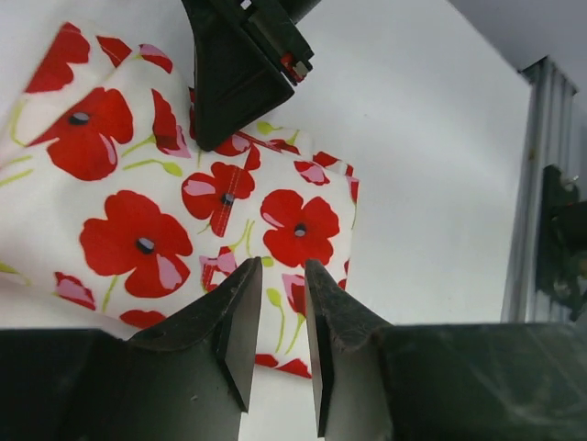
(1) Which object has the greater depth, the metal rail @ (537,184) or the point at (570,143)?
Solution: Probably the point at (570,143).
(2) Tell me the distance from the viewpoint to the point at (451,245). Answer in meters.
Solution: About 0.379 m.
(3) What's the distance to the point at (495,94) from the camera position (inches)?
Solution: Its depth is about 20.3 in.
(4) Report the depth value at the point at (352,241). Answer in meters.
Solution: About 0.318 m from the camera.
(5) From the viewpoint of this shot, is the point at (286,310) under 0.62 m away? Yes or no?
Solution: yes
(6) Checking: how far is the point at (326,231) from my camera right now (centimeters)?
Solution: 28.0 cm, roughly.
